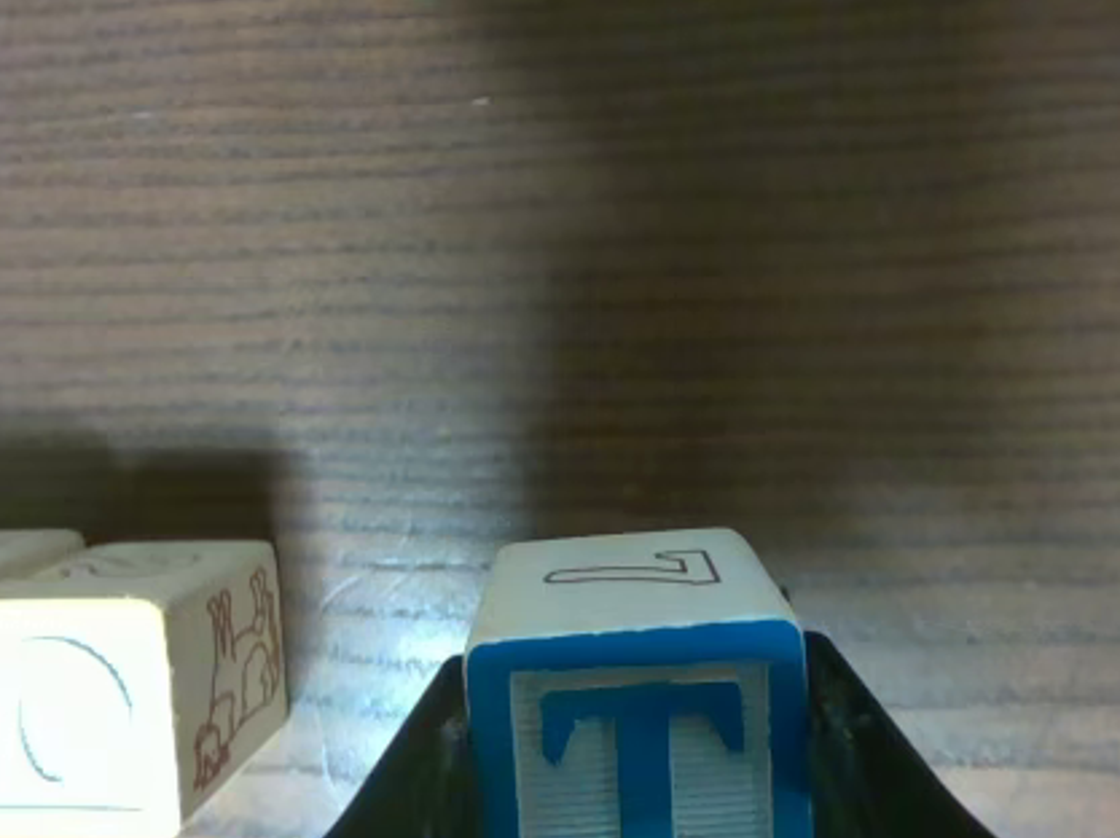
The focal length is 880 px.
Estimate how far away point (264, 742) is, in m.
0.125
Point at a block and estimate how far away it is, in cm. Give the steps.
Position in the image: (637, 667)
Edges: (470, 724), (805, 712)
Apparent span = sqrt((805 - 470)^2 + (724 - 712)^2) = 335 px
Physical span: about 3.1 cm
Depth = focal length * physical span / apparent span = 880 * 3.1 / 335 = 8.1 cm
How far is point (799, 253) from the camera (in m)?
0.123
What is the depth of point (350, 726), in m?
0.133
